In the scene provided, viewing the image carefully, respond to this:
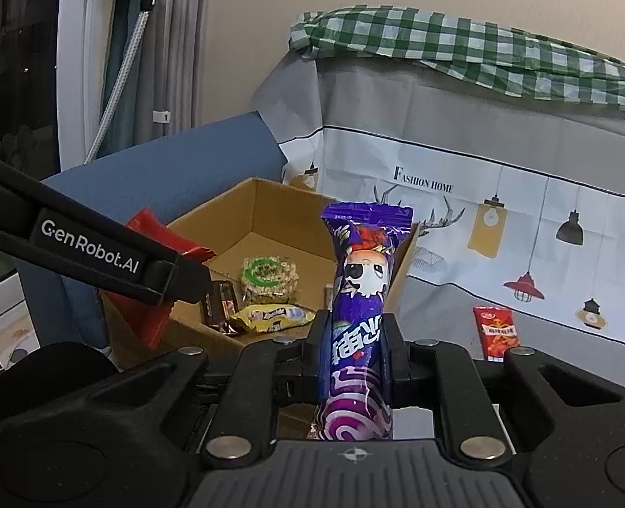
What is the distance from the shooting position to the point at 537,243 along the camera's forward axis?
73.8cm

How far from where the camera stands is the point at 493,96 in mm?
760

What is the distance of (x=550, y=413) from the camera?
0.205 ft

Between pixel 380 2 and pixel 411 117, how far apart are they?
34.6 centimetres

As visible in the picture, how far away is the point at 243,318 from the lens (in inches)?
18.98

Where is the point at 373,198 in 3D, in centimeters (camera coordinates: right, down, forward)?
(12.4, -11.2, 86.8)

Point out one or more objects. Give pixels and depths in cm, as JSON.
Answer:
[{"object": "purple snack bar", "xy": [361, 314], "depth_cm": 12.6}]

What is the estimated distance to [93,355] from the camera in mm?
446

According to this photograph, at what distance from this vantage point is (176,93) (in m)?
1.13

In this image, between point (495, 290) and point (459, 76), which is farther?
point (459, 76)

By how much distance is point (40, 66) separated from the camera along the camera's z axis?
1096mm

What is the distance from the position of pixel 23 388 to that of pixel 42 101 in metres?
1.13

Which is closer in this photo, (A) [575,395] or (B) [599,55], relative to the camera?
(A) [575,395]

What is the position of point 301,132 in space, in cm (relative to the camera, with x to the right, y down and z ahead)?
(-2.4, -24.3, 84.7)

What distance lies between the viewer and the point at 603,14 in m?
0.70

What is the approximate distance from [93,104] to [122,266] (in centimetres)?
124.7

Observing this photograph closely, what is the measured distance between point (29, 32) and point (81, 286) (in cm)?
126.9

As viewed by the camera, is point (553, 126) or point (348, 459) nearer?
point (348, 459)
